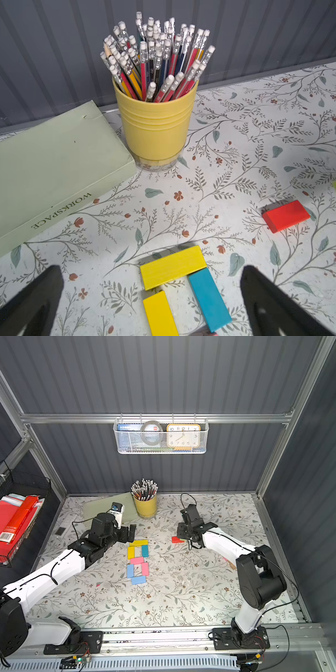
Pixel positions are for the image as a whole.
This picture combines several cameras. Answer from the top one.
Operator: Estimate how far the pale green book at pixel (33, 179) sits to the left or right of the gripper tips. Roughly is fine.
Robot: Left by 19 cm
